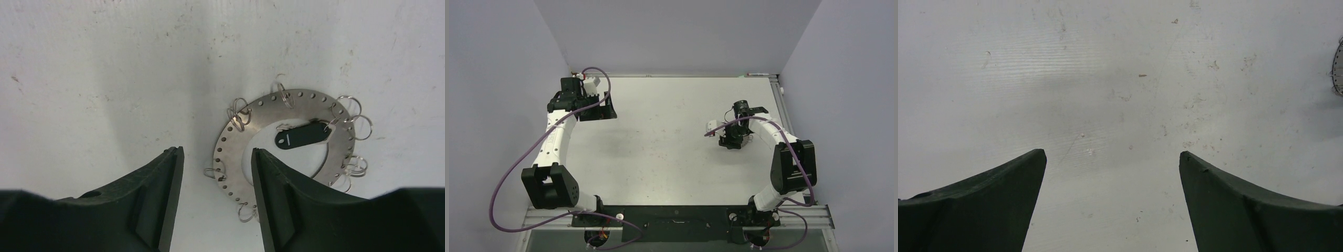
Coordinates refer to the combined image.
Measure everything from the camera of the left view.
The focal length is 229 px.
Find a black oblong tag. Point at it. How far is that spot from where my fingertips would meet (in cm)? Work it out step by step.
Where the fingertips would meet: pixel (216, 153), depth ≈ 14.9 cm
Black oblong tag: pixel (303, 137), depth ≈ 21.0 cm
Forward = object depth − fingertip depth = 21.0 − 14.9 = 6.1 cm
Right of the fingertips ≈ 7.9 cm
Down from the fingertips ≈ -0.7 cm
Distance = √(forward² + right² + down²) = √(6.1² + 7.9² + (-0.7)²) = 10.0 cm
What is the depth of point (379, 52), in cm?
18.0
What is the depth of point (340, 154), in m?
0.23
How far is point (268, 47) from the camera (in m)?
0.17
